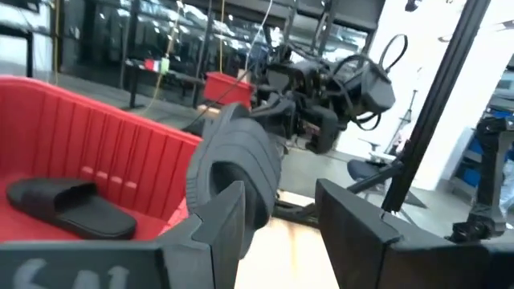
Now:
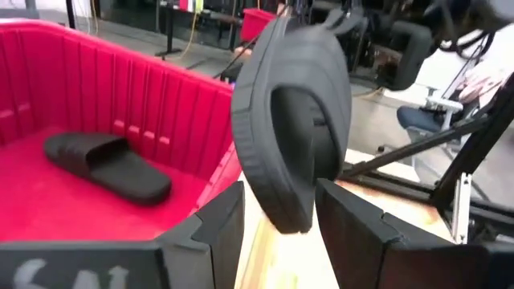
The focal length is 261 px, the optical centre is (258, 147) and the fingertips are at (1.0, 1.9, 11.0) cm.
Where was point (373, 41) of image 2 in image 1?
[301, 117]
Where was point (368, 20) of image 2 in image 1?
[295, 103]
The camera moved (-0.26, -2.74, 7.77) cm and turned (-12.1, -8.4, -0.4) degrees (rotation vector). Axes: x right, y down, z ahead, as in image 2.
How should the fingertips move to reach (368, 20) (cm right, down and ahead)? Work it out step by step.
Match in image 1: (295, 103)
Lens distortion: too large to triangulate
Estimated depth: about 28.3 cm
Right of the camera = (x - centre x) * depth / focal length = (368 - 258) * 28.3 / 261 = 11.9 cm
Down from the camera = (y - centre y) * depth / focal length = (20 - 147) * 28.3 / 261 = -13.8 cm
Offset = (right, down, depth) - fingertips = (11.9, -13.8, 28.3) - (1.0, 1.9, 11.0) = (10.9, -15.7, 17.3) cm
Would closing now pinch that exact spot? no
